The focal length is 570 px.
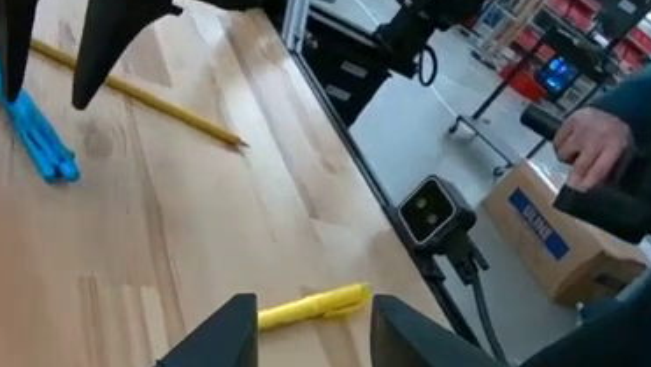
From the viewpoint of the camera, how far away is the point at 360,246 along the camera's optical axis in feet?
1.425

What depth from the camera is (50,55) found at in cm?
38.4

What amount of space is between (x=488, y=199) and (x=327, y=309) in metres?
3.224

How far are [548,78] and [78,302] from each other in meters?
3.989

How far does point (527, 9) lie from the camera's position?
4023 millimetres

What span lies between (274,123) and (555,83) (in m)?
3.653

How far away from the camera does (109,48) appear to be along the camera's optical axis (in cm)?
30.3

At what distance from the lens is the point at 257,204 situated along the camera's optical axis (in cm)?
39.5

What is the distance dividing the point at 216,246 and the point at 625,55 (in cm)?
387.7

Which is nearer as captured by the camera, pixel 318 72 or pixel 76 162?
pixel 76 162

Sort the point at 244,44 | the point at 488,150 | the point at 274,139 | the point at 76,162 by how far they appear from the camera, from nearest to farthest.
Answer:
the point at 76,162, the point at 274,139, the point at 244,44, the point at 488,150

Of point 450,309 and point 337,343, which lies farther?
point 450,309

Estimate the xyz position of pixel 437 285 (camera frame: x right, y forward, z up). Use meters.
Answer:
(0.087, 0.453, -0.081)

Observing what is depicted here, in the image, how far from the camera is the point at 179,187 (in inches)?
14.08

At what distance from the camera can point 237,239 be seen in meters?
0.350

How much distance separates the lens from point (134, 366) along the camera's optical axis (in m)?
0.234

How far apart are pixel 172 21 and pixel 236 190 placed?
25.7cm

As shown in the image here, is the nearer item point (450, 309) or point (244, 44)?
point (450, 309)

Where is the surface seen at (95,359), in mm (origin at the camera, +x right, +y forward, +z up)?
(-96, 225, -73)

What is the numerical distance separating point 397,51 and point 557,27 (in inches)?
129.65

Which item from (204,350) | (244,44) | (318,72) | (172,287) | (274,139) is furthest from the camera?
(318,72)

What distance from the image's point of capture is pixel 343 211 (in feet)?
1.519

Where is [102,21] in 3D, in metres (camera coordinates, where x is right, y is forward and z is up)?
(-0.119, 0.298, 0.086)
